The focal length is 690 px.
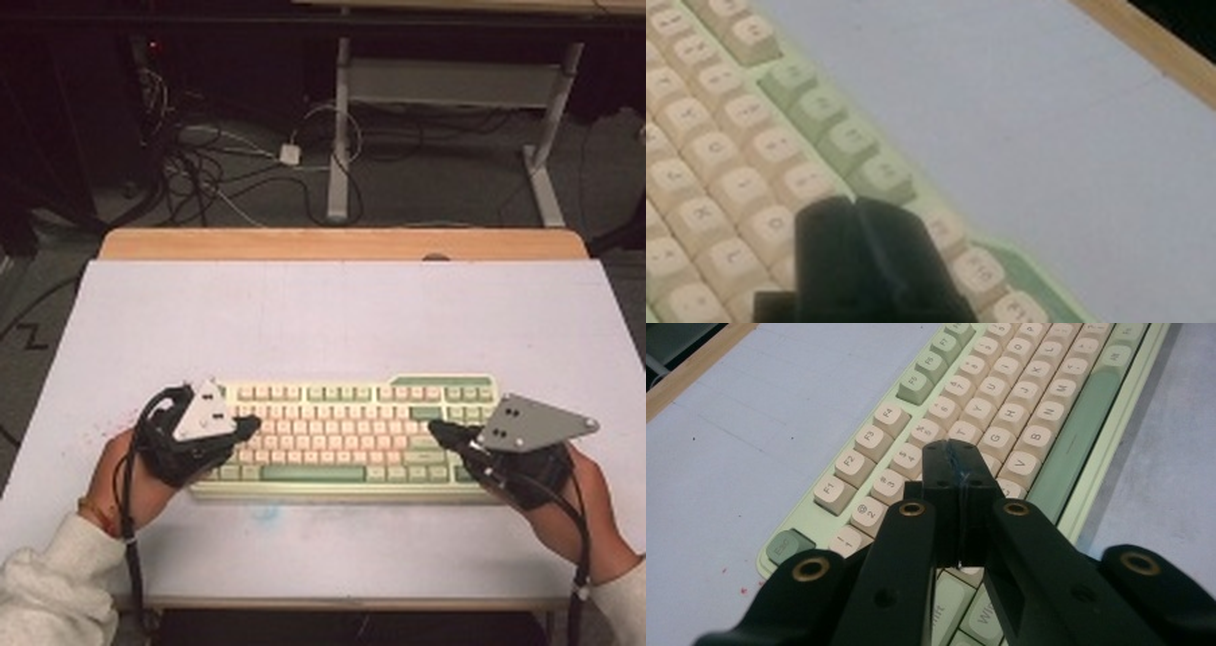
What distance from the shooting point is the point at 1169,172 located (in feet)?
1.241

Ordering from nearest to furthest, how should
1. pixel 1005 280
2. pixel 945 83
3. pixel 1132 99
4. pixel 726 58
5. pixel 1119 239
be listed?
pixel 1005 280 < pixel 726 58 < pixel 1119 239 < pixel 945 83 < pixel 1132 99

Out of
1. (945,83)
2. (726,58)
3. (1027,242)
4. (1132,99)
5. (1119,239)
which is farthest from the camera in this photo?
(1132,99)

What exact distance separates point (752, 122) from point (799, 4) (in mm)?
152

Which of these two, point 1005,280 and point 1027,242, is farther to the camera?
point 1027,242

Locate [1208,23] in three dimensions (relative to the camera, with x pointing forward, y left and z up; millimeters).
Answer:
(1876, -655, 326)

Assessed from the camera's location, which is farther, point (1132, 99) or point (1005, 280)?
point (1132, 99)

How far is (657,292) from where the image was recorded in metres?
0.184

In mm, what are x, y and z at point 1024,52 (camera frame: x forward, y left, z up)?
(419, -50, 61)

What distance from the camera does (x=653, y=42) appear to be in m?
0.264

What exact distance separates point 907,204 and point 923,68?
141mm

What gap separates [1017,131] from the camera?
359 millimetres

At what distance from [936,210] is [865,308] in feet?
0.502

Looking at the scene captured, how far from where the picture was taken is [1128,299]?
29.9 centimetres

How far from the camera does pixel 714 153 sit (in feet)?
0.745

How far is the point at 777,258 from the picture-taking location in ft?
0.680

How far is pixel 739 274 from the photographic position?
19.6 cm

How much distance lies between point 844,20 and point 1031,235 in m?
0.158

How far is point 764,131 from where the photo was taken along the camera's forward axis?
242 mm

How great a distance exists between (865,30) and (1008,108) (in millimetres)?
86

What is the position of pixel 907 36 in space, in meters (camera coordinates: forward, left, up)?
(0.389, 0.015, 0.068)

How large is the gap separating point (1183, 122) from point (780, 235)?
0.281m
